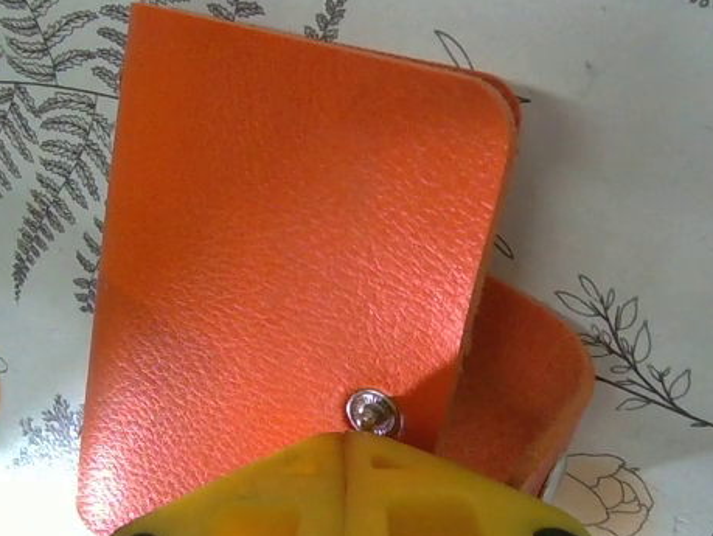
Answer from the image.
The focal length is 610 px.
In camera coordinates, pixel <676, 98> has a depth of 8.4 cm.
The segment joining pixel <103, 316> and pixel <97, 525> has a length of 4.6 cm.
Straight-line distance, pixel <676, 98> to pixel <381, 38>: 4.5 cm.
